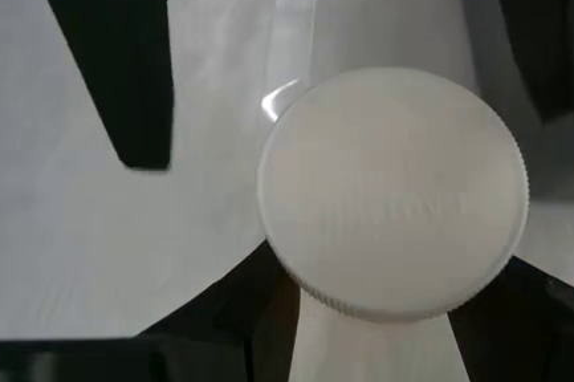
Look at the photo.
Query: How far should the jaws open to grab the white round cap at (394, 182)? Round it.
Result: ~0.04 m
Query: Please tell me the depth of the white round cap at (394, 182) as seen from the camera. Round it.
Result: ~0.07 m
